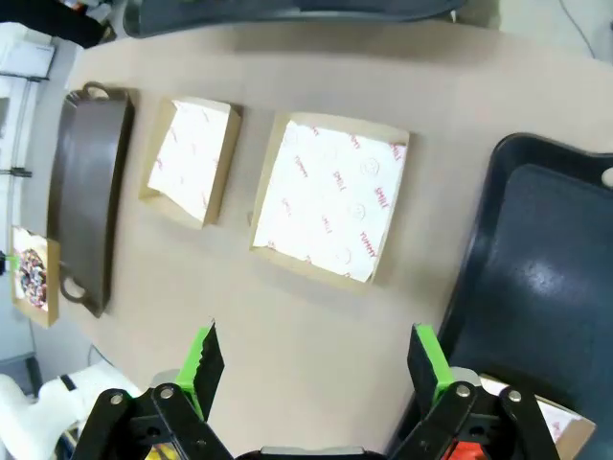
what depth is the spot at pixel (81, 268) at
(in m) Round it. 0.57 meters from the camera.
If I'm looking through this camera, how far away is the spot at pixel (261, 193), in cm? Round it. The spot at pixel (261, 193) sits about 34 centimeters away.
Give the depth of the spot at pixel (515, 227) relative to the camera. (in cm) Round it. 25 centimeters, roughly.
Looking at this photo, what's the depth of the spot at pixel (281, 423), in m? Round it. I'd say 0.38 meters.
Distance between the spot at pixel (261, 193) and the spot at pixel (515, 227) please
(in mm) approx 238 millimeters
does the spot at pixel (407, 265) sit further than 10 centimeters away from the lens Yes.
